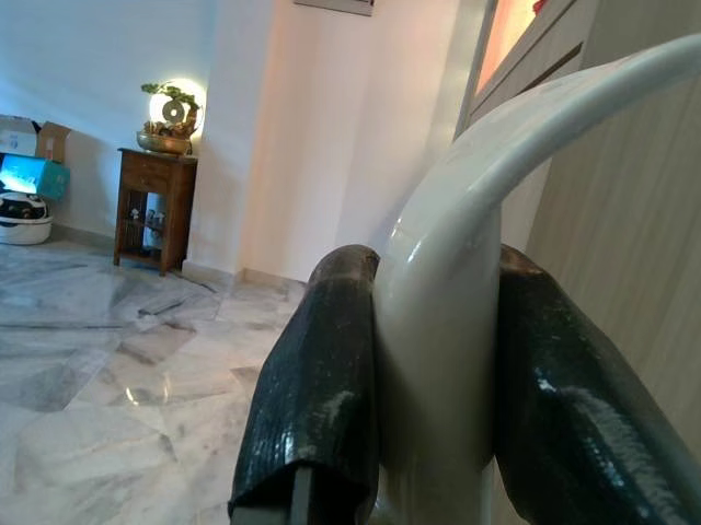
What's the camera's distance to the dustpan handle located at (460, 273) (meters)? approximately 0.059 meters
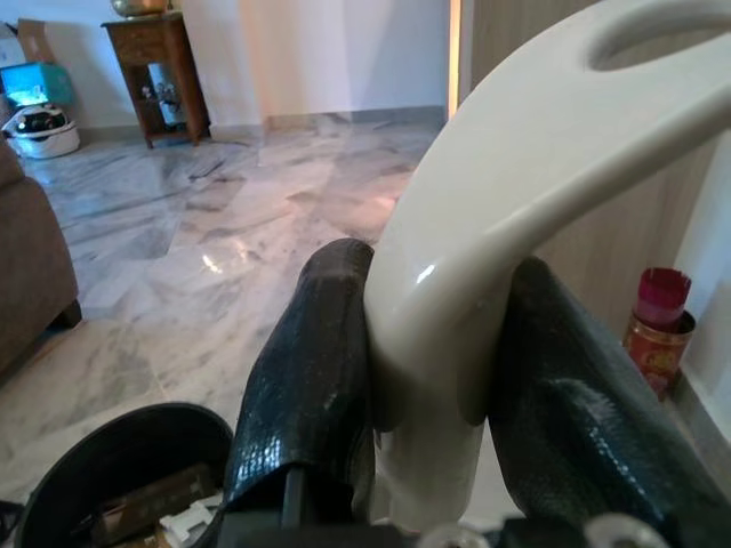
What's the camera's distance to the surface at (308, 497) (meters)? approximately 0.070 meters
